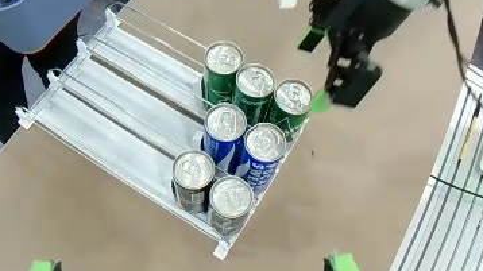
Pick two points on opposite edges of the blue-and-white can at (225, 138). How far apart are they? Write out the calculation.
Actual span ~ 4.8 cm
Edge pixels: (204, 138), (242, 138)
Apparent span = 242 - 204 = 38 px
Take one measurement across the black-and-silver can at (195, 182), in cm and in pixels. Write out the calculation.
Actual span ~ 4.7 cm
Edge pixels: (173, 182), (212, 182)
Apparent span = 212 - 173 = 39 px
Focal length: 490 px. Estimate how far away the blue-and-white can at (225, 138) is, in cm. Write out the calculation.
Depth = focal length * actual span / apparent span = 490 * 4.8 / 38 = 61.9 cm
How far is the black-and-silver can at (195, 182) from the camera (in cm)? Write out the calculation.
Depth = focal length * actual span / apparent span = 490 * 4.7 / 39 = 59.1 cm
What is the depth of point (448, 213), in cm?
82.4
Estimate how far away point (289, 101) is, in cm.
60.4
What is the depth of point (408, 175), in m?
0.71
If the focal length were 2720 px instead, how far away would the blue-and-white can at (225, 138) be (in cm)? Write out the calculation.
Depth = focal length * actual span / apparent span = 2720 * 4.8 / 38 = 343.6 cm
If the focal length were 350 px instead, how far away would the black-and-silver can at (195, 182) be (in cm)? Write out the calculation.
Depth = focal length * actual span / apparent span = 350 * 4.7 / 39 = 42.2 cm
